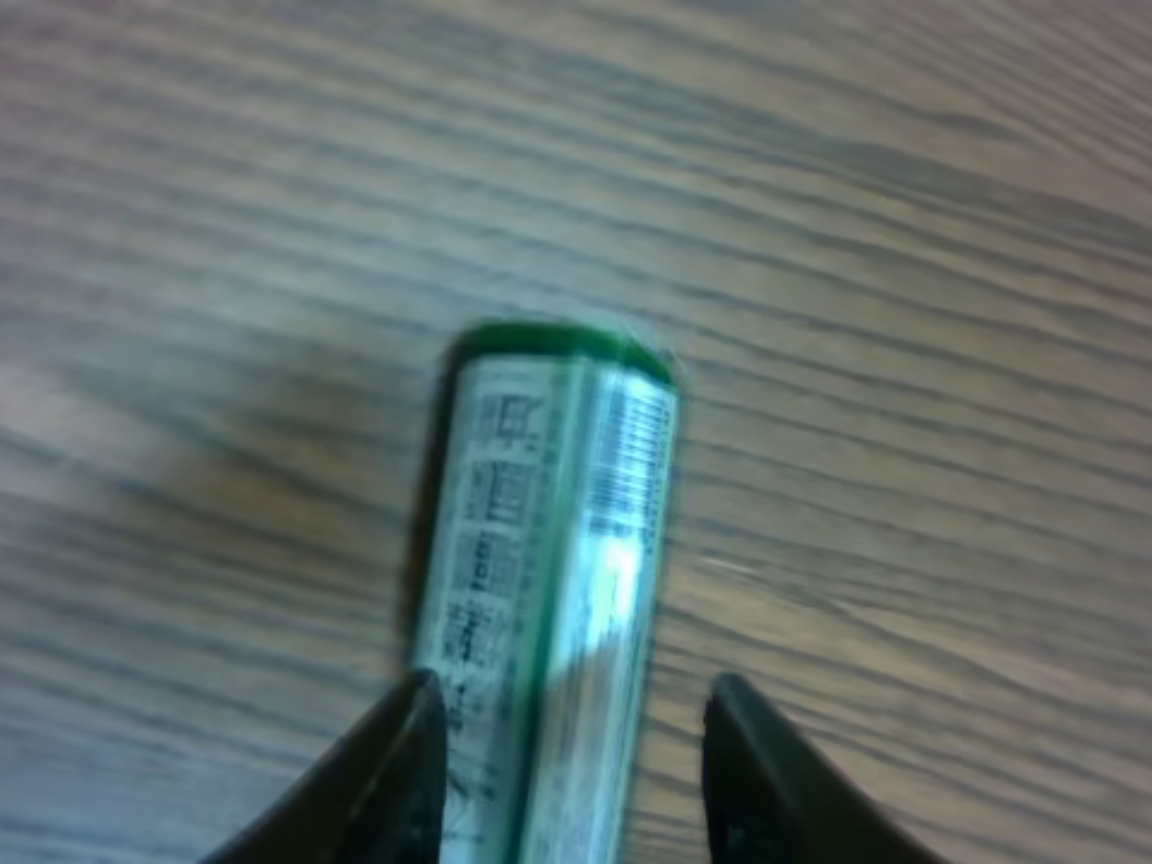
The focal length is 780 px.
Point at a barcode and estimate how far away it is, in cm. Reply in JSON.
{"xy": [634, 409], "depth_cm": 12.3}
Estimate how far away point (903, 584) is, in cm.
17.4
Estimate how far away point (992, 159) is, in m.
0.185
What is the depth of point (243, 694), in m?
0.137
